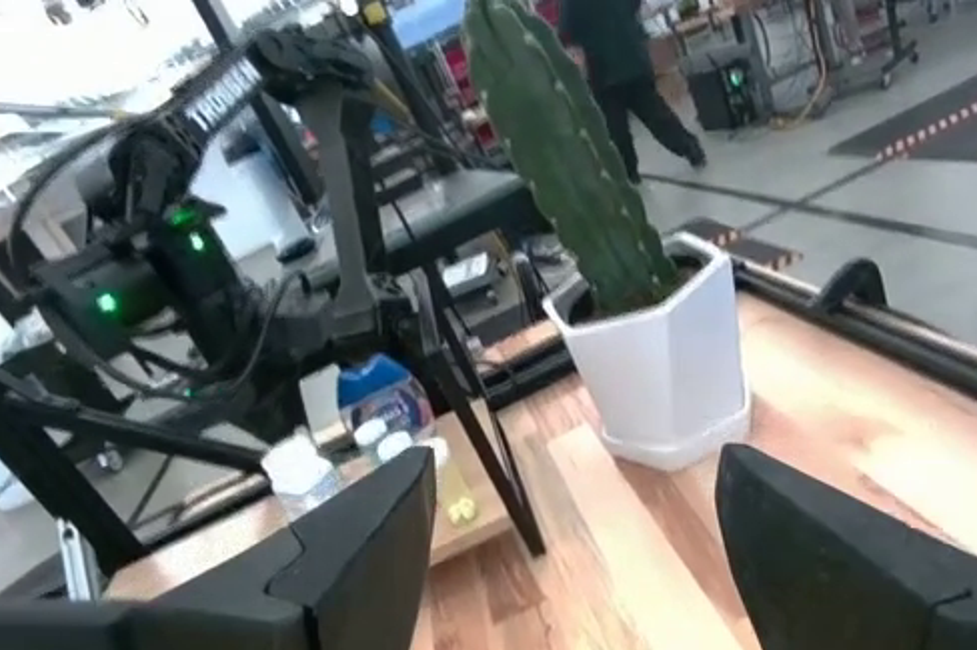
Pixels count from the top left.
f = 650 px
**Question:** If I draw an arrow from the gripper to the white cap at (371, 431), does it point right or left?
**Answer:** Left.

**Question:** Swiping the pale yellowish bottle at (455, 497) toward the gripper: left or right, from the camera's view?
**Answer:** Right.

